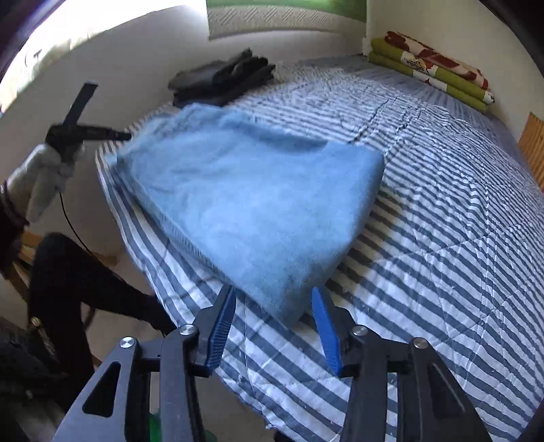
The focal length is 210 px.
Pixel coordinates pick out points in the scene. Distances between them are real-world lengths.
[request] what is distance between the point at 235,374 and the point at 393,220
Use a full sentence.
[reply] The distance separating the point at 235,374 and the point at 393,220 is roughly 23.5 centimeters.
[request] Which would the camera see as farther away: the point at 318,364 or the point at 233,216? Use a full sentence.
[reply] Ranking the point at 318,364 and the point at 233,216 by depth, the farther comes out as the point at 233,216.
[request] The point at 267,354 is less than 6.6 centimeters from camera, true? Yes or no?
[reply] No
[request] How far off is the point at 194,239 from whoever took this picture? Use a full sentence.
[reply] The point at 194,239 has a depth from the camera of 20.9 centimeters.
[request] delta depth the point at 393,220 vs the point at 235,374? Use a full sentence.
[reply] Relative to the point at 235,374, the point at 393,220 is further back by 7.9 centimeters.
